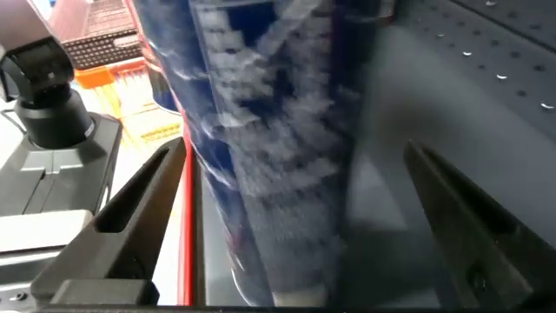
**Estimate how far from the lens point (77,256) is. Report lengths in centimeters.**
It's about 6.9 centimeters away.

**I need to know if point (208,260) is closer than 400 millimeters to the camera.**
Yes.

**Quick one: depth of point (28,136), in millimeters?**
Estimated at 579 millimeters.

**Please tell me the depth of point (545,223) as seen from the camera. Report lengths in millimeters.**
The camera is 200 millimeters from point (545,223).

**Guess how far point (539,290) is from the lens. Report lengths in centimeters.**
Point (539,290) sits about 6.2 centimeters away.

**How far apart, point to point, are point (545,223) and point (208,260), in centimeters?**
23.9 centimeters or so.

